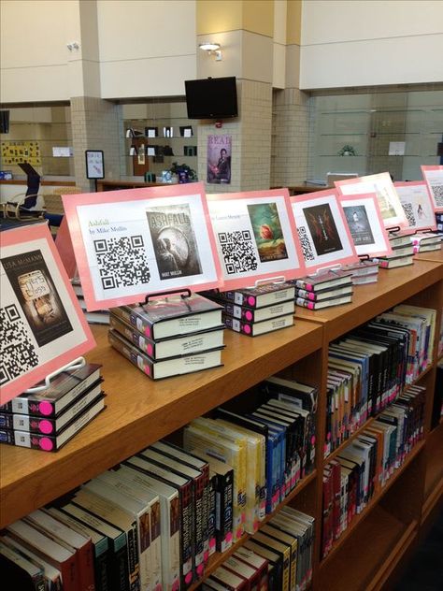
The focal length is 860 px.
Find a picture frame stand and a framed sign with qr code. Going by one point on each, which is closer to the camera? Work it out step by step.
Picture frame stand: pixel (56, 372), depth ≈ 140.8 cm
Framed sign with qr code: pixel (142, 242), depth ≈ 167.6 cm
Depths: 140.8 < 167.6
Closer to the camera: picture frame stand
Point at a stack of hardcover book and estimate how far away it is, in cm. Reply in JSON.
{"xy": [169, 335], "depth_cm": 157.8}
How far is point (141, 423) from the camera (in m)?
1.455
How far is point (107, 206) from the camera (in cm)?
165.2
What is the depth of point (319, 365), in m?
1.972
